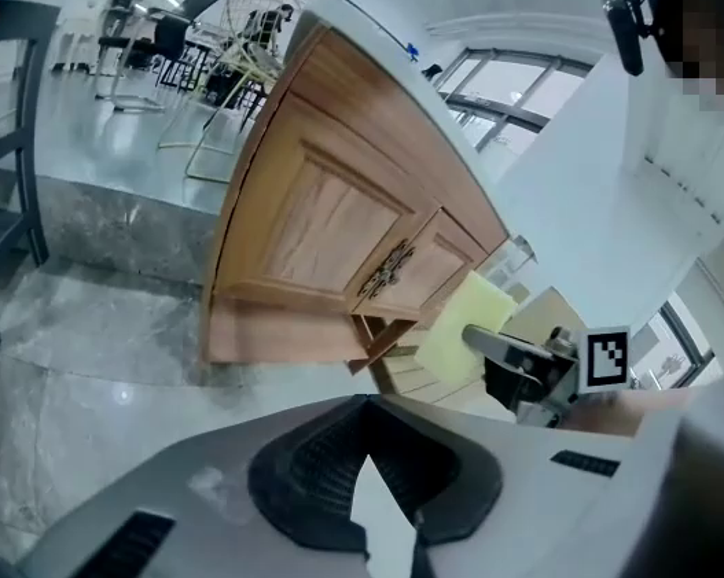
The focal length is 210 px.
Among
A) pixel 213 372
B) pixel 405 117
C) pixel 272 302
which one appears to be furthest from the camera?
pixel 213 372

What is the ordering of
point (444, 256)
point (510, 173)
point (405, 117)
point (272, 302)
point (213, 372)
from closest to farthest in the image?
point (405, 117)
point (272, 302)
point (444, 256)
point (213, 372)
point (510, 173)

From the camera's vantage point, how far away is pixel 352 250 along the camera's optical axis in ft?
1.104

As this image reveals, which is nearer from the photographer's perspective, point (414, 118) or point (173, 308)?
point (414, 118)

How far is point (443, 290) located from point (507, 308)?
32.4 centimetres

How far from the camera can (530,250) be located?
1.658 meters

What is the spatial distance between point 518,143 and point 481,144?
2.157 feet

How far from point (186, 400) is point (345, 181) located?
0.648 metres

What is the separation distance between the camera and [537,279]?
6.168 ft

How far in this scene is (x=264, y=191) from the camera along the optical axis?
8.56 inches

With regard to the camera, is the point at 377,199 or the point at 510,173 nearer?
the point at 377,199

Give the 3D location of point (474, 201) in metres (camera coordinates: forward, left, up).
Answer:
(0.338, -0.205, 0.162)

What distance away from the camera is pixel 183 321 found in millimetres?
548

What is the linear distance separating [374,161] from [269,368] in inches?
26.26

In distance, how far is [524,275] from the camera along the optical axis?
6.568ft

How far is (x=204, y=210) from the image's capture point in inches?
20.38

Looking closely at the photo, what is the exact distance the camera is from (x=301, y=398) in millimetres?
629

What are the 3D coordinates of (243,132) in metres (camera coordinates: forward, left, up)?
(1.383, 0.994, 1.328)

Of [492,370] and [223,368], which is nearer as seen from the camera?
[492,370]

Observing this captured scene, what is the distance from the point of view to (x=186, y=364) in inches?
18.75

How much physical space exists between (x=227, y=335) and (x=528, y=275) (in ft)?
8.804

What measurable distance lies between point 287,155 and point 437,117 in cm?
18.6

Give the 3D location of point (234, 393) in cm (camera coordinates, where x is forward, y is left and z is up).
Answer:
(51.3, 37.5, -30.4)
